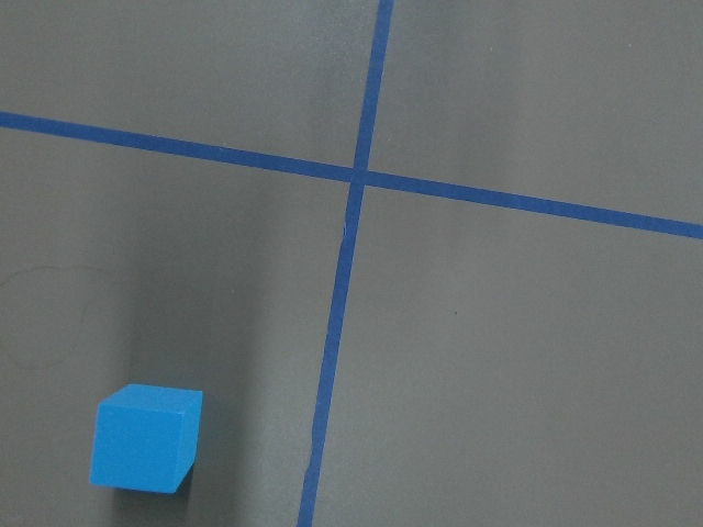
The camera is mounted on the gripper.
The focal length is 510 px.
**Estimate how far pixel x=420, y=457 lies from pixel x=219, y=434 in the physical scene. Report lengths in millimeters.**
141 mm

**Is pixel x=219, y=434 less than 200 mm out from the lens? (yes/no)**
no

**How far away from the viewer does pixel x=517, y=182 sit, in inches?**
14.1 in

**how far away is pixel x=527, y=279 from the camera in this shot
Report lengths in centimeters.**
36.1 cm

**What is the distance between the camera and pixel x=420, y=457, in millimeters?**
358 mm

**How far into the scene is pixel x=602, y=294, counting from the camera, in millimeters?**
364 mm

